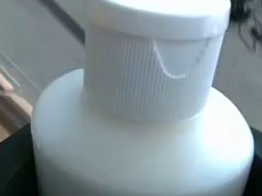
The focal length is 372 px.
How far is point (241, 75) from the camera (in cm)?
240.5
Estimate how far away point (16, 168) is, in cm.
7.2
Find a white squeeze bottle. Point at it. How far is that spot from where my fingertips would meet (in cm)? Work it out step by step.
Where the fingertips would meet: pixel (138, 132), depth ~ 10.9 cm
White squeeze bottle: pixel (140, 130), depth ~ 7.2 cm
Ahead = object depth - fingertip depth = 7.2 - 10.9 = -3.7 cm
Right of the fingertips ~ -0.3 cm
Down from the fingertips ~ -0.7 cm
Distance = sqrt(ahead**2 + right**2 + down**2) = sqrt((-3.7)**2 + (-0.3)**2 + (-0.7)**2) = 3.8 cm
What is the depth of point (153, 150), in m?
0.07
